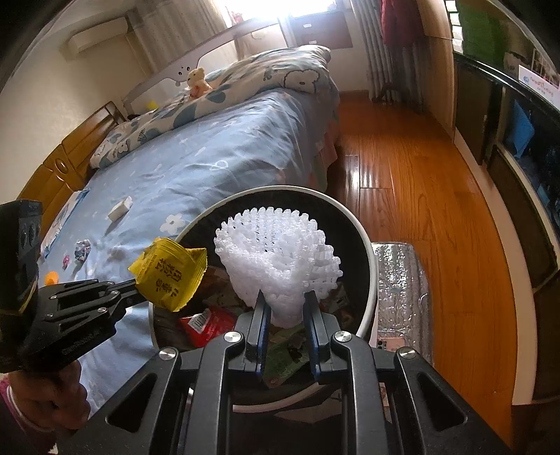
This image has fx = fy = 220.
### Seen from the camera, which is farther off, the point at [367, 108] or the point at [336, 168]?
The point at [367, 108] is farther.

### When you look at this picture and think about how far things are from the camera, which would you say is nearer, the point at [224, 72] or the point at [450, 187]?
Should be the point at [450, 187].

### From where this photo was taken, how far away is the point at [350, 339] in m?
Close to 0.074 meters.

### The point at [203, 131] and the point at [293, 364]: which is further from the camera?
The point at [203, 131], I'd say.

